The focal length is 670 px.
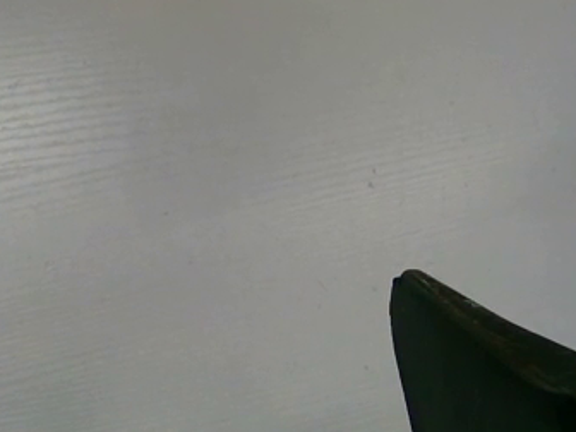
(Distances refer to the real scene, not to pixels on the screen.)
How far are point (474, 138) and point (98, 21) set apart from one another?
8.01 inches

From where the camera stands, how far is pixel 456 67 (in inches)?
14.51

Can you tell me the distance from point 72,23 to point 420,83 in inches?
7.15

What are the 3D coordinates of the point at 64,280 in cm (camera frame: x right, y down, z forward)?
(-10.4, 3.0, 30.2)

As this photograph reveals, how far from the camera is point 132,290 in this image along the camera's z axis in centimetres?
31.1

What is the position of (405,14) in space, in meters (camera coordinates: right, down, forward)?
(0.062, -0.107, 0.364)

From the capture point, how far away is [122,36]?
321 millimetres

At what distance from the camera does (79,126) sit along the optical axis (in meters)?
0.311

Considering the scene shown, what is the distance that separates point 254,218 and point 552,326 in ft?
0.552

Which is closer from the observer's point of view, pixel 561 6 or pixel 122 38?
pixel 122 38

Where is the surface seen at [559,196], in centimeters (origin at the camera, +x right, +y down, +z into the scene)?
(14.4, -1.1, 37.7)

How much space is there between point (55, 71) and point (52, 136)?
32 mm

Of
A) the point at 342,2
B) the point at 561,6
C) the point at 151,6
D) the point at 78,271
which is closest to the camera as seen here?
the point at 78,271

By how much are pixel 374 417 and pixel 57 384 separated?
0.154 m

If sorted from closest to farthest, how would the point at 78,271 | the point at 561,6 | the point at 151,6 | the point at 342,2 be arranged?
the point at 78,271, the point at 151,6, the point at 342,2, the point at 561,6

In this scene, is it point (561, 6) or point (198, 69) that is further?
point (561, 6)

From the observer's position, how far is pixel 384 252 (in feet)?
1.137

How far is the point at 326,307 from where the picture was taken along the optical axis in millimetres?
336

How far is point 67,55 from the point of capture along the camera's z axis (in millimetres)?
313

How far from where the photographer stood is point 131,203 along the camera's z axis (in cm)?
31.5

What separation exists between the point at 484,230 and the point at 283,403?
13.8cm

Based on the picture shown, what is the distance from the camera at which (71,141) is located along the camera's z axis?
12.19 inches
